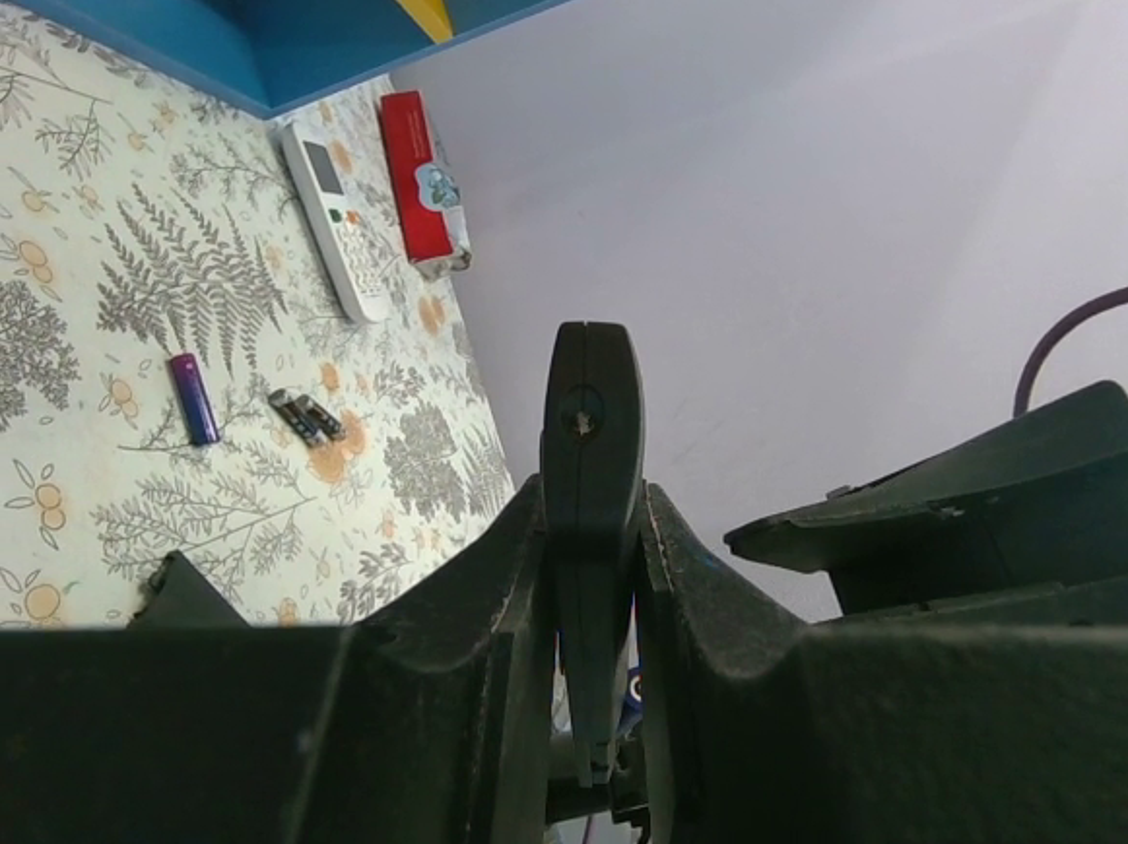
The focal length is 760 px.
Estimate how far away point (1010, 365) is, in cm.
78.8
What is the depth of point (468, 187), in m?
0.882
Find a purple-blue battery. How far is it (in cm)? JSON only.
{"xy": [202, 429], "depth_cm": 34.4}
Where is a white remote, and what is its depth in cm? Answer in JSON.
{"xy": [354, 264], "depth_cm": 53.0}
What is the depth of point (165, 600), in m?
0.294
